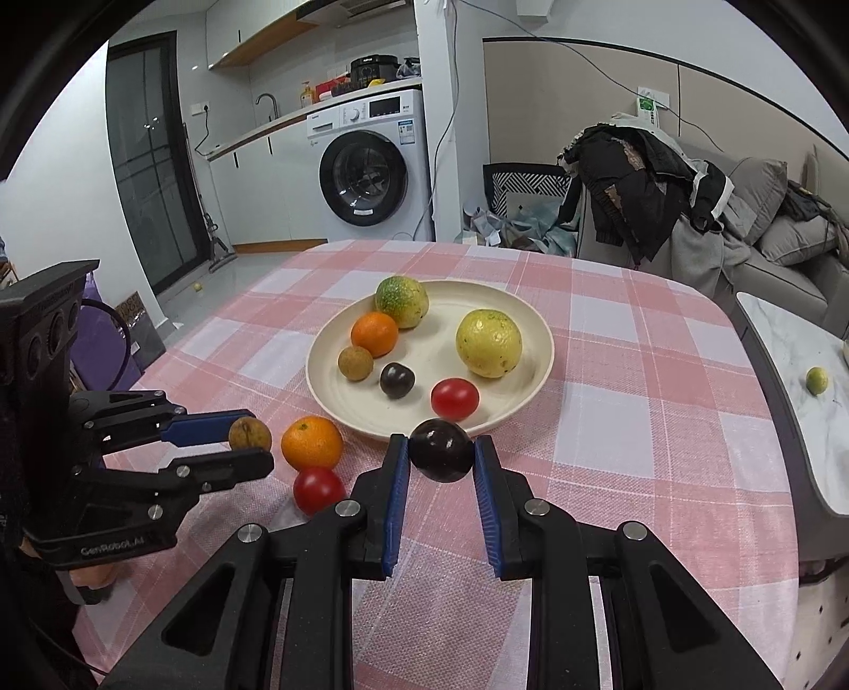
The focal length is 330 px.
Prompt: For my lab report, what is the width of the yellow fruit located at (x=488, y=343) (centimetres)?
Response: 4.5 centimetres

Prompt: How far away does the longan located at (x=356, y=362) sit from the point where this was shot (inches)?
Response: 9.0 inches

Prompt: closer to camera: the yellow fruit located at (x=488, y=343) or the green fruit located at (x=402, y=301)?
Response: the yellow fruit

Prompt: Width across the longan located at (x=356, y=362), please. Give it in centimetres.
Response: 2.7 centimetres

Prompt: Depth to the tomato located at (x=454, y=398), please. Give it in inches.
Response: 7.4 inches

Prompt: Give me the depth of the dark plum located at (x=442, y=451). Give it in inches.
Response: 3.9 inches

